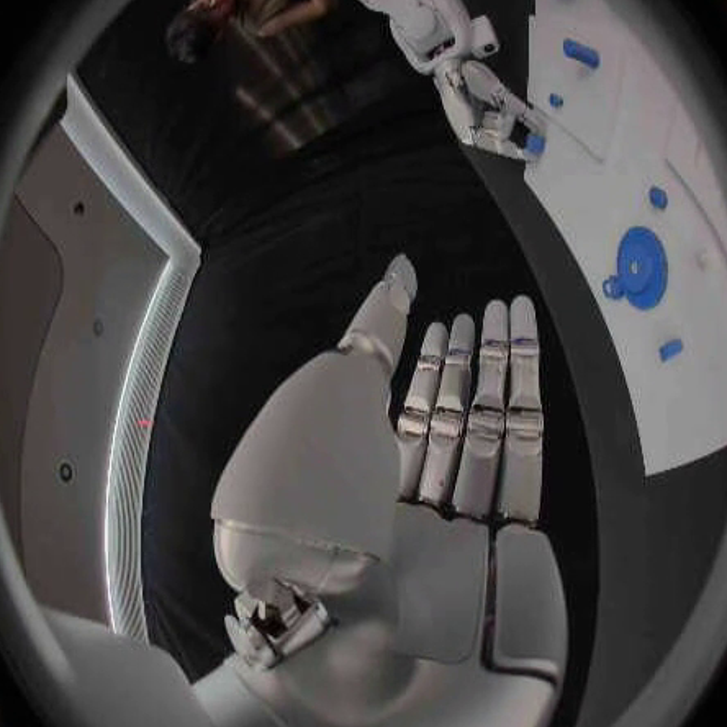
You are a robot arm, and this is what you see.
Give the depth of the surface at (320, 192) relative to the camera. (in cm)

about 110.6 cm

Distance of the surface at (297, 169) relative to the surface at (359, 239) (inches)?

about 32.4 in

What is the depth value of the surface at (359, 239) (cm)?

about 89.2 cm

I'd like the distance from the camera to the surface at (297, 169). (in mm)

about 1241 mm

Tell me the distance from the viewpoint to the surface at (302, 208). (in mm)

about 1101 mm

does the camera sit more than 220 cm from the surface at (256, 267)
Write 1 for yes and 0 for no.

0

